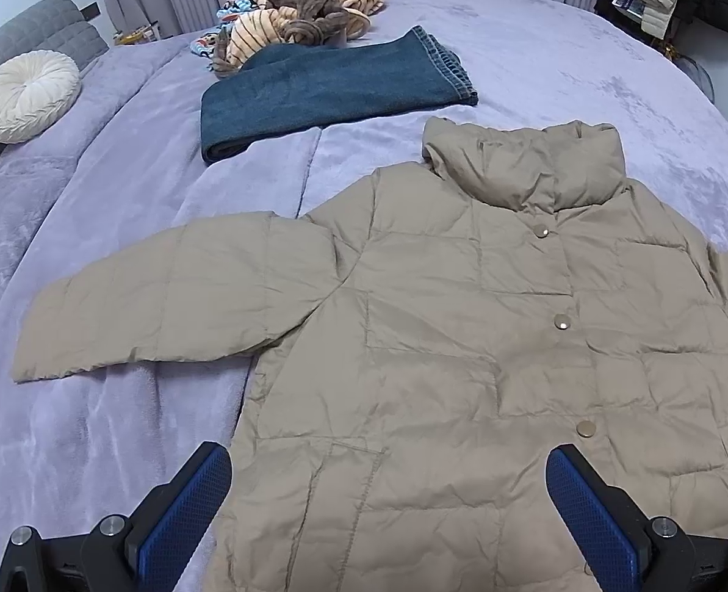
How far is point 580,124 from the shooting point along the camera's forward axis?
0.39 meters

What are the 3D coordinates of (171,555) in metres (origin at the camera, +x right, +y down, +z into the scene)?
(-0.046, 0.058, 0.063)

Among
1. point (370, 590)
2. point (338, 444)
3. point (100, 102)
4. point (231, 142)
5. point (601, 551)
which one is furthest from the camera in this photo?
point (100, 102)

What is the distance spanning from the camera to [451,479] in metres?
0.22

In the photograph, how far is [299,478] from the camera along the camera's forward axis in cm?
24.6

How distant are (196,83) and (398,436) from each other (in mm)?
762

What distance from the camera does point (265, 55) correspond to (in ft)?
1.87

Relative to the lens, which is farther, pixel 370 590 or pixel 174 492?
pixel 370 590

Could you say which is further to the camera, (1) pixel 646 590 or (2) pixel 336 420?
(2) pixel 336 420

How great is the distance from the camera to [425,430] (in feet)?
0.82

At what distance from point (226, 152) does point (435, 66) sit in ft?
1.20

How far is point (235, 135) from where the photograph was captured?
1.635 feet

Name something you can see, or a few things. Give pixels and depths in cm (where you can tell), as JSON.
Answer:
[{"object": "beige quilted puffer jacket", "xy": [443, 347], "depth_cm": 29.6}, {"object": "bedcover", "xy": [596, 60], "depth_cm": 64.9}, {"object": "round white cushion", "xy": [26, 97]}]

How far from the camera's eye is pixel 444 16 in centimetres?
79.6

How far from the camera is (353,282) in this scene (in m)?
0.34

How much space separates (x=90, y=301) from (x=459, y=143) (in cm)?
44.7

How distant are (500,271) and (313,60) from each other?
1.652ft

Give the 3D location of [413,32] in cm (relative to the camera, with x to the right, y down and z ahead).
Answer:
(8.1, -49.1, 56.9)
